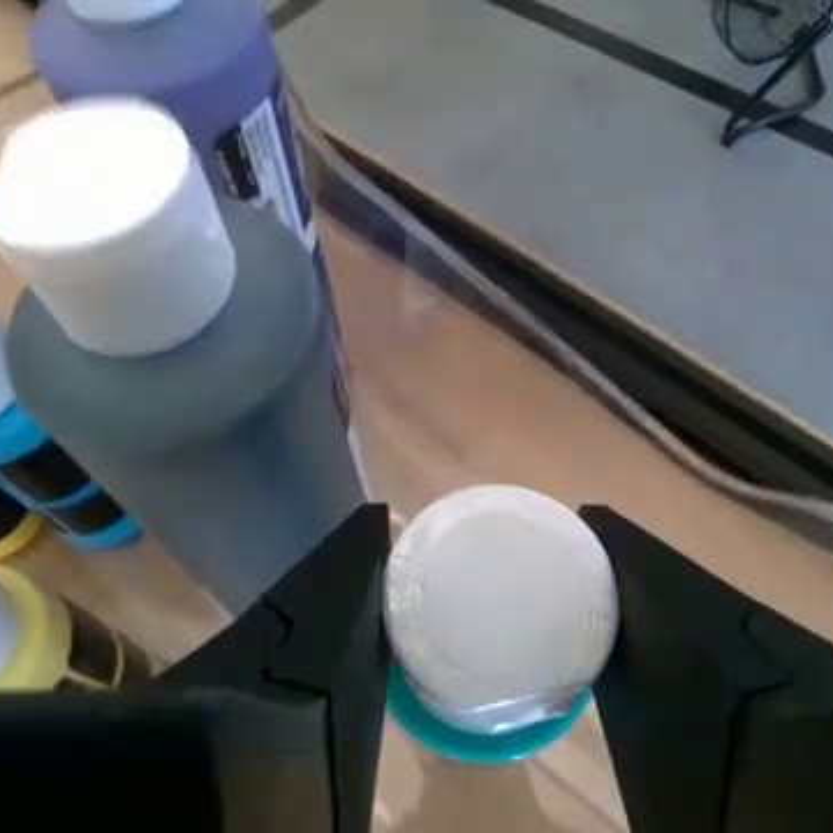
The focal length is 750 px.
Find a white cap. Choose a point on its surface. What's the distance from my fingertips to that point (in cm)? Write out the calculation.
Where the fingertips would meet: at (493, 538), depth ≈ 10.9 cm
White cap: at (498, 588), depth ≈ 8.4 cm
Ahead = object depth − fingertip depth = 8.4 − 10.9 = -2.5 cm
Right of the fingertips ≈ -0.2 cm
Down from the fingertips ≈ 0.1 cm
Straight-line distance = √(ahead² + right² + down²) = √((-2.5)² + (-0.2)² + 0.1²) = 2.5 cm
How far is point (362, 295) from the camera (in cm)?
29.2
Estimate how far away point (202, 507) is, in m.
0.12
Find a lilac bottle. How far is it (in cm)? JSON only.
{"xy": [183, 84], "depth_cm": 14.8}
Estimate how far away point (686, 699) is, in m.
0.07
